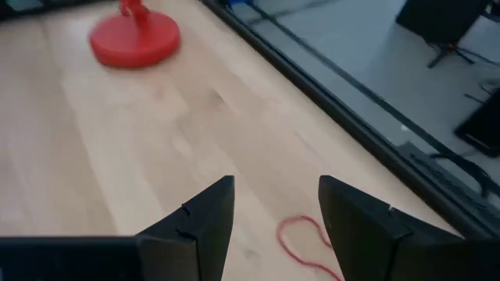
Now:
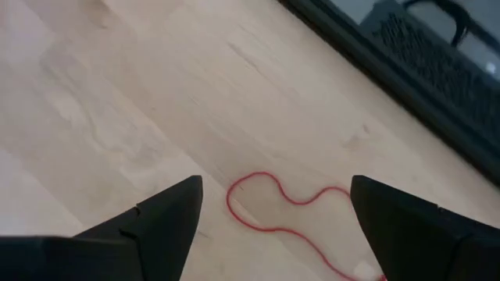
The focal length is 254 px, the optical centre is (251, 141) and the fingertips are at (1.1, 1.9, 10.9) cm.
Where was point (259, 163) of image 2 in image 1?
[305, 210]
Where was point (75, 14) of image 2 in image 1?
[203, 100]
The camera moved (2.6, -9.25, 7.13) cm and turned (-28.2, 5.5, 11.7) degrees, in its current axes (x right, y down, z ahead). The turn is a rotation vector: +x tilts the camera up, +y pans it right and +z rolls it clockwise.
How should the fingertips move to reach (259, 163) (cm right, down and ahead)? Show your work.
Match in image 1: (305, 210)
Lens distortion: small
Corrected for the turn = (305, 210) rotated by (28.2, -5.5, -11.7) degrees = (279, 73)
Parallax in y = 73 - 163 = -90 px
Pixels from centre = 73 - 141 = -68 px
Depth = (focal length * move down - pixels from centre * move ahead) / parallax = (254 * (-9.25) - (-68) * 7.13) / (-90) = (-2349.5 - (-484.84)) / (-90) = -1864.66 / (-90) = 20.7 cm
Right of the camera = (x - centre x) * depth / focal length = (259 - 251) * 20.7 / 254 = 0.7 cm
Down from the camera = (y - centre y) * depth / focal length = (163 - 141) * 20.7 / 254 = 1.8 cm
From the fingertips = (right, down, depth) - fingertips = (0.7, 1.8, 20.7) - (1.1, 1.9, 10.9) = (-0.4, -0.1, 9.8) cm
Is that point where the fingertips would close? no
